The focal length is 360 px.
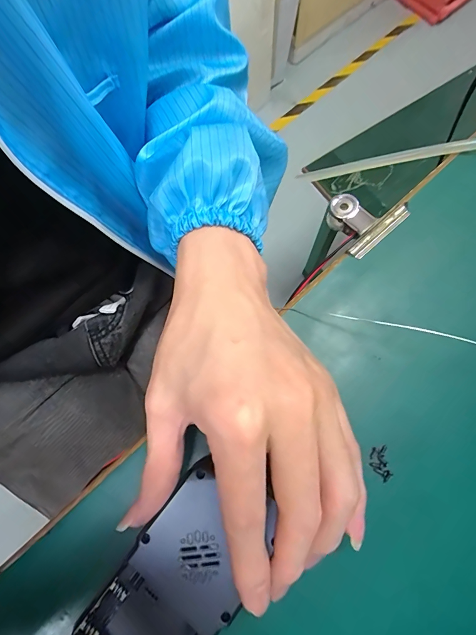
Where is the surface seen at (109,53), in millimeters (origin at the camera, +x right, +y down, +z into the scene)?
(-79, -163, 221)

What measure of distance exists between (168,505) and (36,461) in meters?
0.218

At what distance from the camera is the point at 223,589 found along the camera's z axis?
16.7 cm

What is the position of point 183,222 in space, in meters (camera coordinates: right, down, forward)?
(-0.032, -0.056, 0.210)

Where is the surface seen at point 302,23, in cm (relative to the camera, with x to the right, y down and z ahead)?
(20.8, -95.1, 115.6)

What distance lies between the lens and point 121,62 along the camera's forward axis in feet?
0.742

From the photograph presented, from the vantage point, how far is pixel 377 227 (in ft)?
0.781

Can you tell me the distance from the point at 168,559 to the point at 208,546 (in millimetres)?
20

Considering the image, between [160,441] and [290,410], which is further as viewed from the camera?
[160,441]

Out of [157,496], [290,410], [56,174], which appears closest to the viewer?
[290,410]

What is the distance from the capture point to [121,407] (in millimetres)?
367

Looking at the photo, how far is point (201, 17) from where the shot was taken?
252mm

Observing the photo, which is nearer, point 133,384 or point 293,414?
point 293,414

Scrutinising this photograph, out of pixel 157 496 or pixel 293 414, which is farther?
pixel 157 496

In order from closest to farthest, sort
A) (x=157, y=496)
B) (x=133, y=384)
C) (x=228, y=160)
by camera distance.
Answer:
(x=157, y=496) < (x=228, y=160) < (x=133, y=384)

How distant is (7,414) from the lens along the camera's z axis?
0.345m

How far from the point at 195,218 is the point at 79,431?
0.828 feet

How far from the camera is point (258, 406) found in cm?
14.1

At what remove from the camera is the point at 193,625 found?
0.535ft

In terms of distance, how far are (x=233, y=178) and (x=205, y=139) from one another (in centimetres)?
2.7

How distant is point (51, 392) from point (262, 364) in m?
0.290

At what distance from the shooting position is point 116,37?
21.3 cm

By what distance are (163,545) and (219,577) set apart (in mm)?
30
